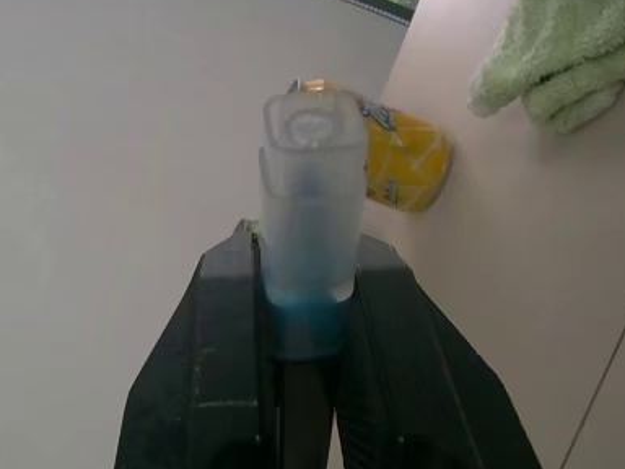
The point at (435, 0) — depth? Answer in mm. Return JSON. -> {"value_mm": 570}
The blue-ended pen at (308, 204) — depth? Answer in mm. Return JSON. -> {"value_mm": 72}
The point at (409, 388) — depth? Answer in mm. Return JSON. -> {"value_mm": 67}
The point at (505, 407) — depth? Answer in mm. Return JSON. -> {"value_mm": 68}
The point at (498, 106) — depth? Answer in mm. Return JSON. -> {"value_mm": 344}
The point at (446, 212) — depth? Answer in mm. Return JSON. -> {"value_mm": 396}
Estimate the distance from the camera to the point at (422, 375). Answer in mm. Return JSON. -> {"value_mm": 69}
